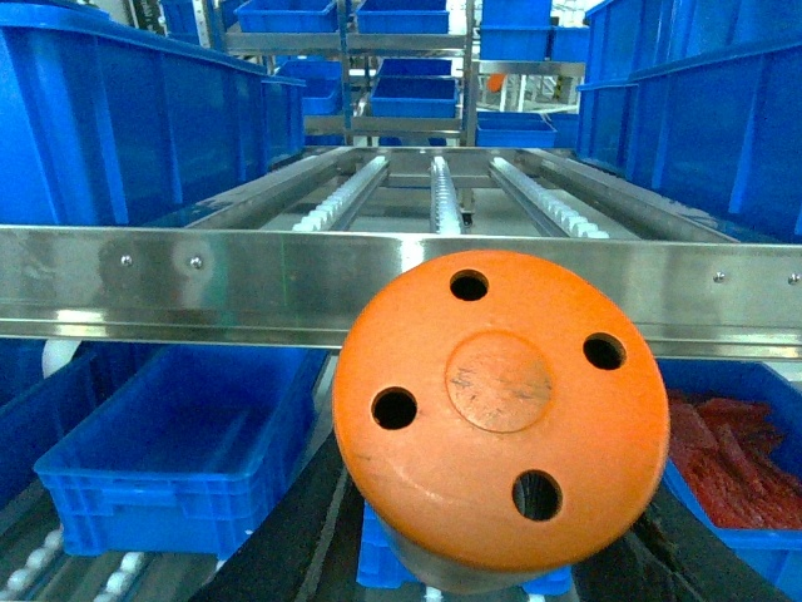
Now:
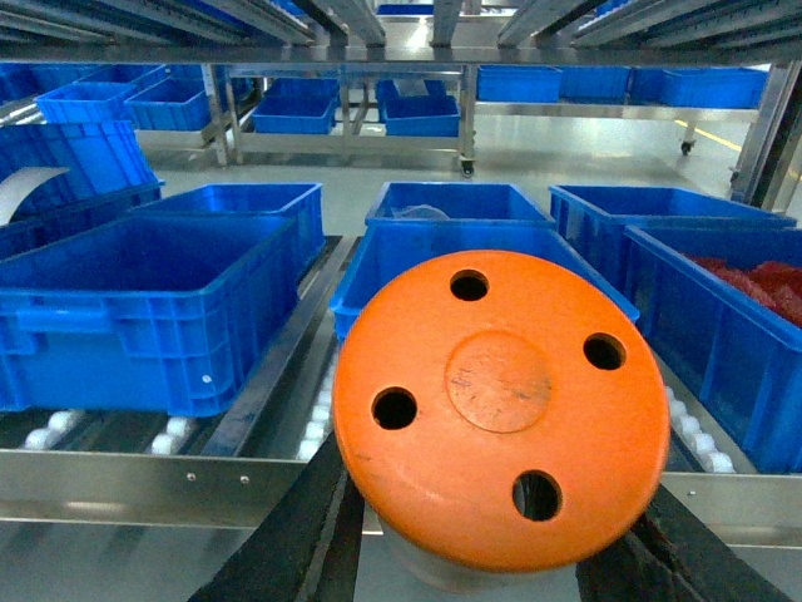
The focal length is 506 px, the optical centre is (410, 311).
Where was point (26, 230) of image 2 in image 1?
[84, 365]
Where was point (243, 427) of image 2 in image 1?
hidden
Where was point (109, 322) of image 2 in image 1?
[175, 498]
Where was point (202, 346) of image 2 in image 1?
[246, 510]
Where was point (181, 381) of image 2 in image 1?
[229, 535]
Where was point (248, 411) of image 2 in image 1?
hidden
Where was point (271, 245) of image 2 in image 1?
[294, 391]
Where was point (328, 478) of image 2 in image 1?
on the gripper
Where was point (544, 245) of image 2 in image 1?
hidden
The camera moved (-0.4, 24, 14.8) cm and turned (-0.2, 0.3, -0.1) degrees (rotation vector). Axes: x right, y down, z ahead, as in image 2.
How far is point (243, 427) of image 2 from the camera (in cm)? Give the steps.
Match in image 1: hidden, so can't triangulate
Depth ~ 55.5 cm
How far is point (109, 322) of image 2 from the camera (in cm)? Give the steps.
Match in image 1: (175, 498)
Lens distortion: small
Without the rotation = (175, 498) rotated by (0.2, -0.3, 0.1) degrees = (172, 496)
Parallax in y = 496 - 322 = 174 px
Pixels from centre = 496 - 311 = 185 px
Depth = (focal length * move down - pixels from centre * move ahead) / parallax = (506 * 24 - 185 * 14.8) / 174 = (12144 - 2738) / 174 = 9406 / 174 = 54.1 cm
